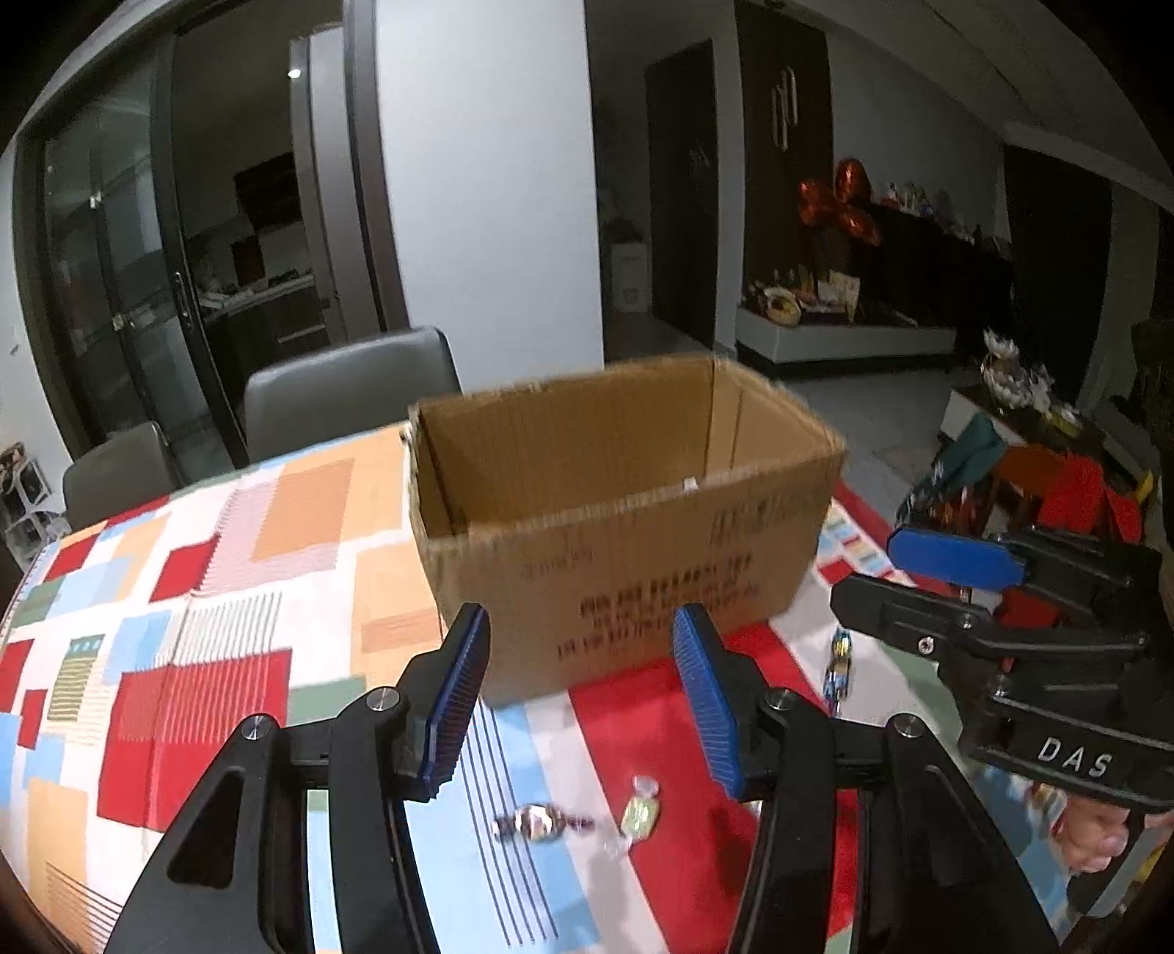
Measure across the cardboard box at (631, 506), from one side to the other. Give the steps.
True size ≈ 20.1 cm
Opposite edges: (606, 369), (660, 657)
Apparent size = √((660 − 606)² + (657 − 369)²) = 293 px
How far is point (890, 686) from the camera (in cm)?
25.1
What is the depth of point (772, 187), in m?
1.85
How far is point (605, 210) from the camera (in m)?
3.15
